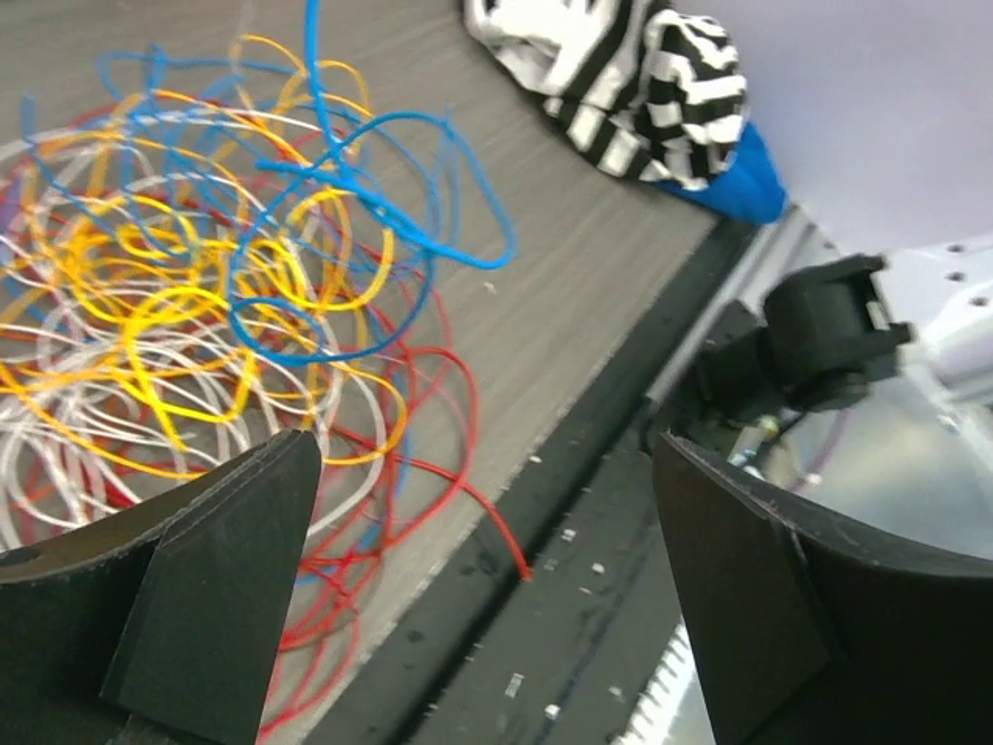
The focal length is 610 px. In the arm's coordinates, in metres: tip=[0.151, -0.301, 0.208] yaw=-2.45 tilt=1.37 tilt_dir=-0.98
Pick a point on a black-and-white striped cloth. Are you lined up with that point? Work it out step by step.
Black-and-white striped cloth: pixel (640, 78)
Going straight down, the gripper lands at: (315, 567)
Error right in the picture ≈ 0.188 m
Error up in the picture ≈ 0.376 m
Picture right, in the arm's axes = (cos(yaw), sin(yaw)) = (cos(-2.45), sin(-2.45)) = (-0.770, -0.638)
Picture up, in the arm's axes = (-sin(yaw), cos(yaw)) = (0.638, -0.770)
Move = error right · picture right + error up · picture up = 0.188 · (-0.770, -0.638) + 0.376 · (0.638, -0.770) = (0.095, -0.409) m
Target = tip + move = (0.151, -0.301) + (0.095, -0.409) = (0.246, -0.710) m
Length of the move = √(0.095² + (-0.409)²) = 0.420 m
Lined up (within 0.02 m)? 0.420 ≥ 0.02, so no
